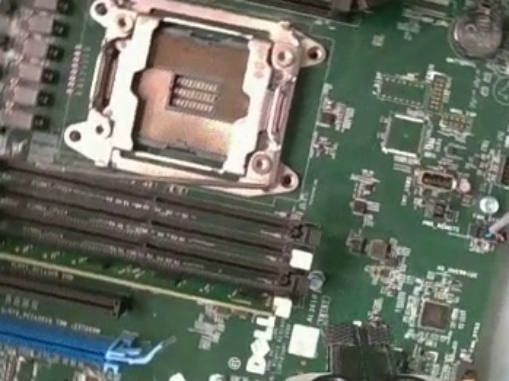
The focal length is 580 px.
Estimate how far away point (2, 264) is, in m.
0.252
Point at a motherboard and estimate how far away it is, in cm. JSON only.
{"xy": [162, 159], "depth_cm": 24.7}
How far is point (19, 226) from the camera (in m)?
0.250
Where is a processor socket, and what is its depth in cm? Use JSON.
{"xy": [194, 82], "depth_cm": 25.0}
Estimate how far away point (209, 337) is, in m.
0.253
